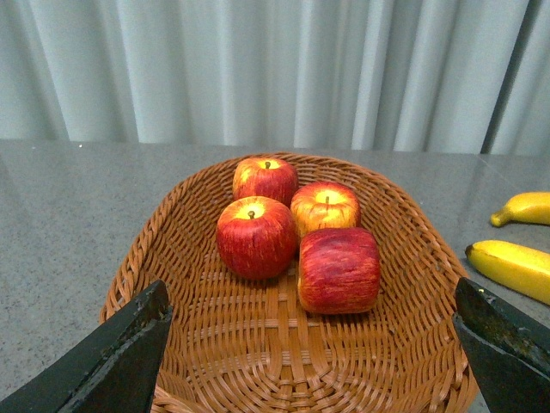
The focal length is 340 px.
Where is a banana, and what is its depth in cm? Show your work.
Position in the image: (514, 266)
Edge pixels: (504, 285), (520, 245)
Span in the image = sqrt((520 - 504)^2 + (285 - 245)^2) = 43 px
Actual span: about 4.0 cm
Depth = focal length * actual span / span in the image = 340 * 4.0 / 43 = 31.6 cm
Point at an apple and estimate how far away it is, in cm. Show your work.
Position in the image: (339, 267)
Edge pixels: (339, 229), (339, 313)
Span in the image = 313 - 229 = 84 px
Actual span: about 6.3 cm
Depth = focal length * actual span / span in the image = 340 * 6.3 / 84 = 25.5 cm
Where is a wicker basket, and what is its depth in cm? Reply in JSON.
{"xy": [247, 352], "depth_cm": 25.1}
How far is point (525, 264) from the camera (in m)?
0.307
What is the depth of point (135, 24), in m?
0.555
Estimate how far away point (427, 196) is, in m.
0.486
